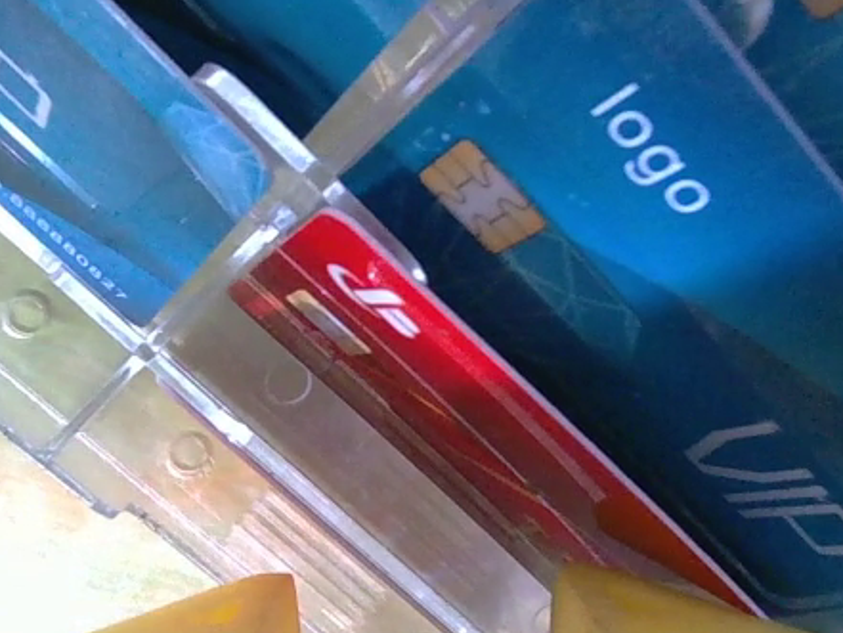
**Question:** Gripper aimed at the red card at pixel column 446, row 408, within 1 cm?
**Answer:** no

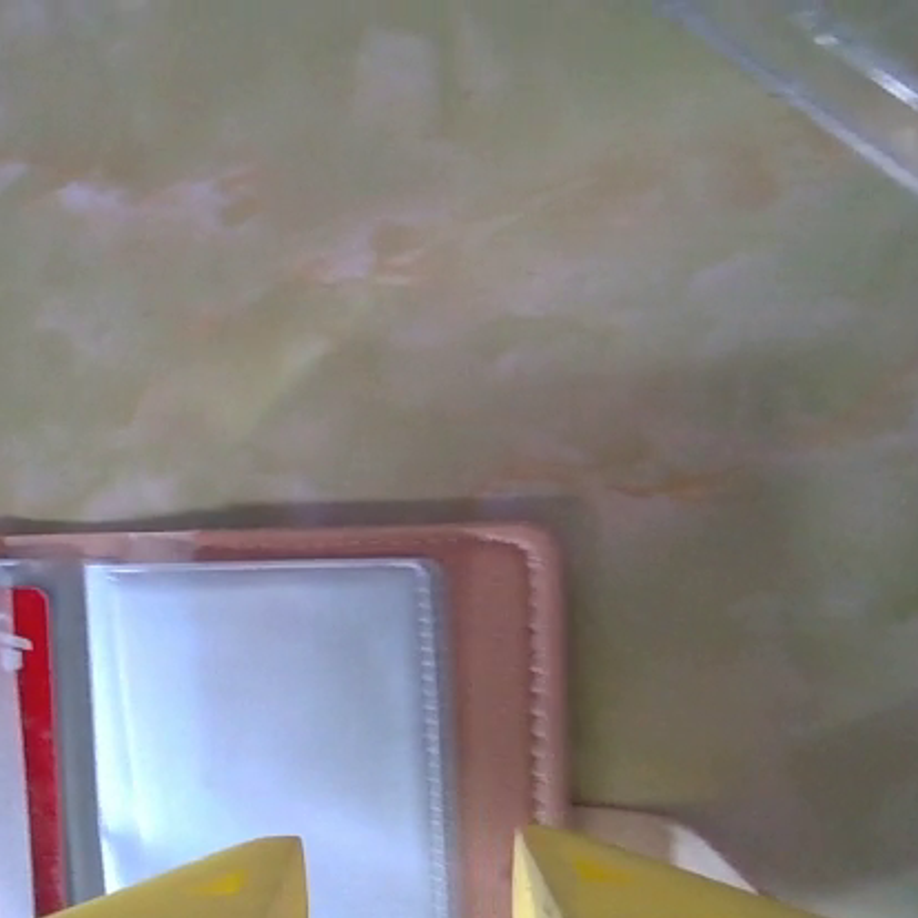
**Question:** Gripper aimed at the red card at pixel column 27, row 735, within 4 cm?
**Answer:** no

